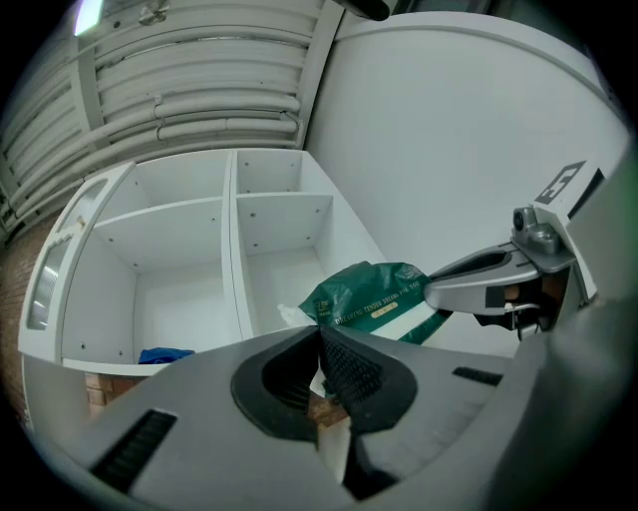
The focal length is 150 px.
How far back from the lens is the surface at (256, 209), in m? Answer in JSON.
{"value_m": 0.351}

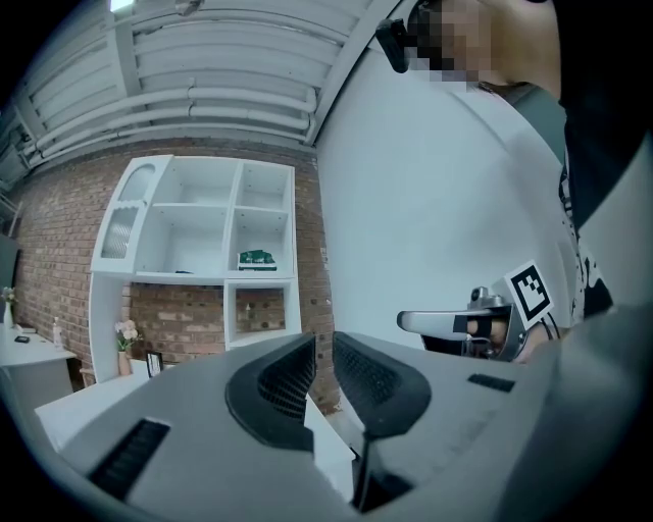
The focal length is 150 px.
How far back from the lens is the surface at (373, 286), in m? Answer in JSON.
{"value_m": 0.679}

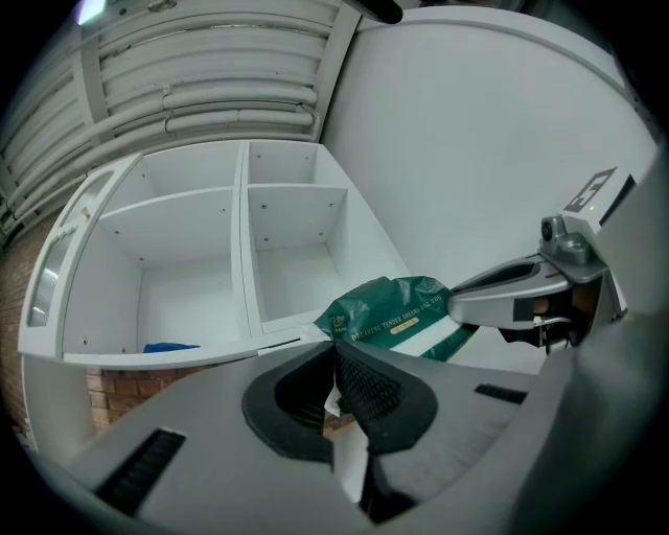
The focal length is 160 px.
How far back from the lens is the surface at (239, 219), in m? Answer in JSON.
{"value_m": 0.251}

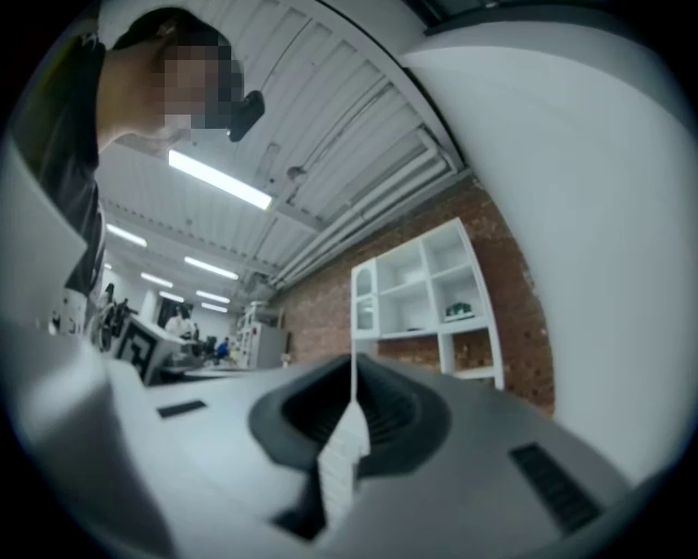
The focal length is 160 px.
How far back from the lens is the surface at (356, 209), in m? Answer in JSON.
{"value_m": 1.663}

